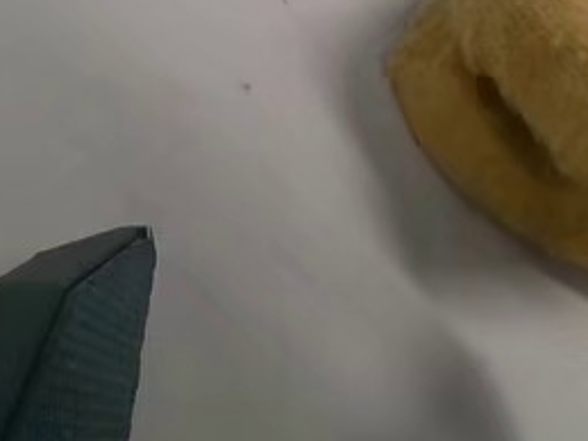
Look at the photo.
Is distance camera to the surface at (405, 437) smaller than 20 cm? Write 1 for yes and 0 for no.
1
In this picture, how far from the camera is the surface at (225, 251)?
Approx. 11.2 cm
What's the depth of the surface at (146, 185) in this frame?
Approx. 11.4 cm
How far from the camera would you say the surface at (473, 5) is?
Approx. 13.2 cm
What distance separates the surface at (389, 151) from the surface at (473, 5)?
Approx. 2.5 cm
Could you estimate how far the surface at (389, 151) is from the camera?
Approx. 13.3 cm
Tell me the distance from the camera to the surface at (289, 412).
Approx. 10.1 cm
